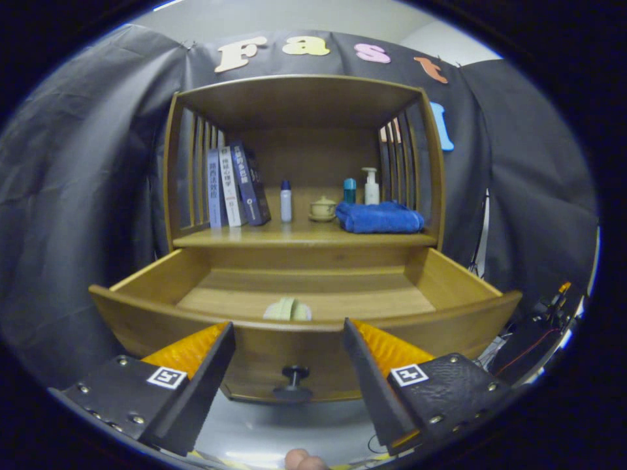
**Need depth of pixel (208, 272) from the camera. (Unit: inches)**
19.4 in

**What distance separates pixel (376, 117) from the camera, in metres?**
0.519 m

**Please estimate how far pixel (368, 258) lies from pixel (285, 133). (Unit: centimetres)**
53.1 cm

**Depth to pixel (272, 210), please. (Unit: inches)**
27.6 in

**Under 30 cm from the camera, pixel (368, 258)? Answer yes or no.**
no

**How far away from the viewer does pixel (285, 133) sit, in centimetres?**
65.1 cm

